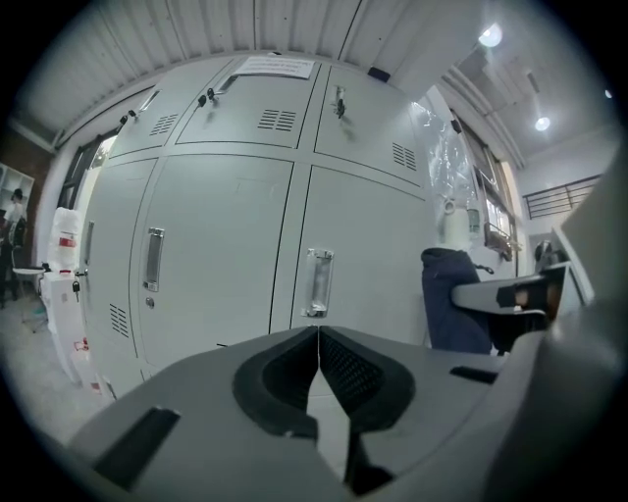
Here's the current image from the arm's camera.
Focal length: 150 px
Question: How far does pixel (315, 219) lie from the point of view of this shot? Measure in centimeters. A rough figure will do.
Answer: 23 centimeters

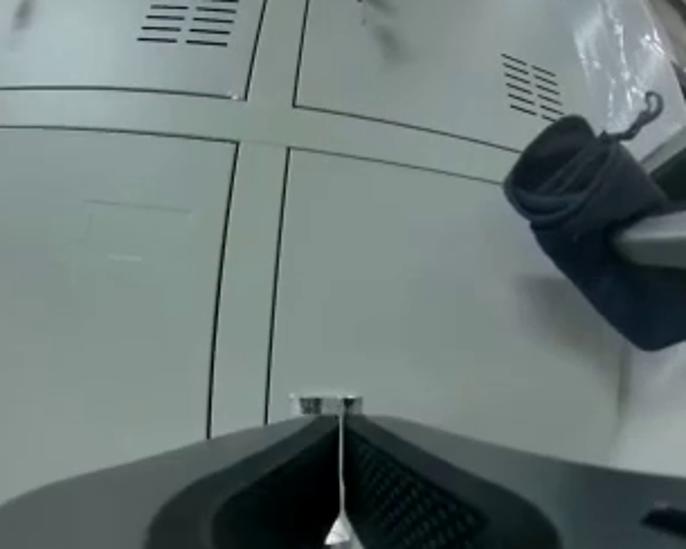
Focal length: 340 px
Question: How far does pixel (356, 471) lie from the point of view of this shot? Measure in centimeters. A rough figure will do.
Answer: 10 centimeters

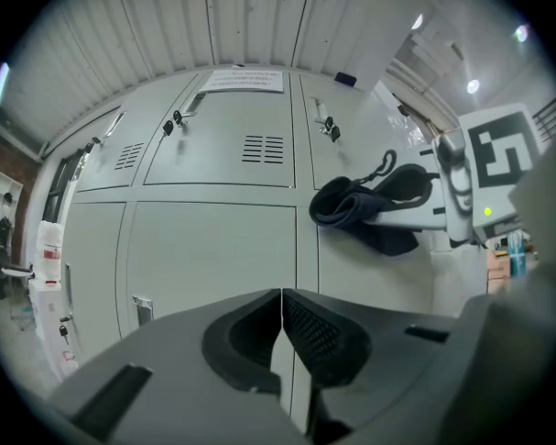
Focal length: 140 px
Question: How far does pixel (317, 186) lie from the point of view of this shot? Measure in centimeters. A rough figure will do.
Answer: 21 centimeters

